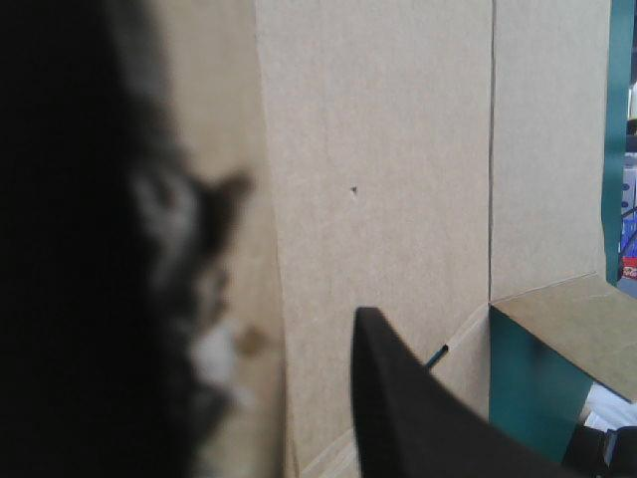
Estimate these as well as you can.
### How far does the camera sit from the board @ x=378, y=149? [millimeters] Number only. (Use none if it's out of view.)
178

### What's the as-the-crow-flies distance from pixel x=150, y=262 to pixel x=152, y=177? [millimeters] Number only.
16

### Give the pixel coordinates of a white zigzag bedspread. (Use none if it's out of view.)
none

